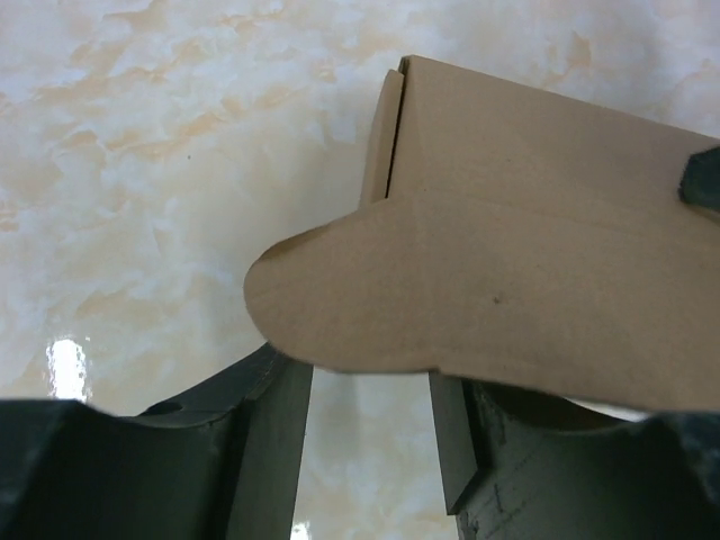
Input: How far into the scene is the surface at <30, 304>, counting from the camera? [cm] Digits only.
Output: 17.4
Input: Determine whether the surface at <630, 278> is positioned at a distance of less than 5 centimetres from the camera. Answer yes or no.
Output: no
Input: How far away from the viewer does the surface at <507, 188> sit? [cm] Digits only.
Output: 10.7
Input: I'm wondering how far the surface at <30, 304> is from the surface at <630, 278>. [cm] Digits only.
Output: 20.7
